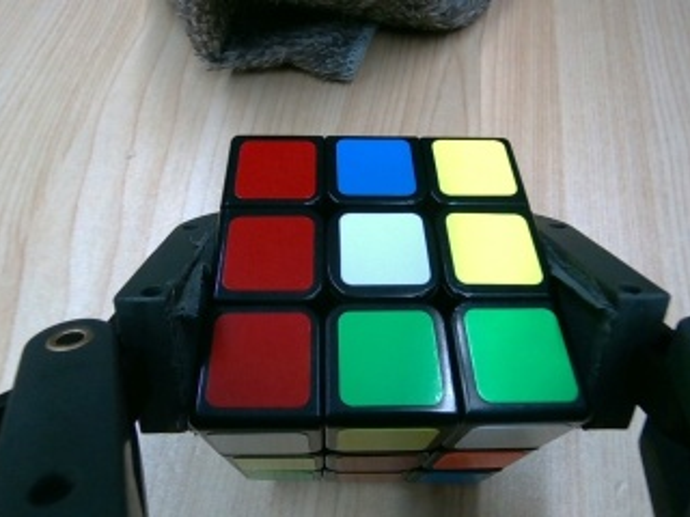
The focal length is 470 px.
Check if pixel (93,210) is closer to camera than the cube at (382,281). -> no
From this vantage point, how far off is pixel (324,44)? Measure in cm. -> Around 18.6cm.
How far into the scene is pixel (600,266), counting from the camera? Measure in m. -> 0.079m from the camera.
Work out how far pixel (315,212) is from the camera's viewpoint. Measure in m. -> Approximately 0.089m.
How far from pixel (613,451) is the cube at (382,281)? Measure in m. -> About 0.084m.
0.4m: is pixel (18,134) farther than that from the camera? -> no
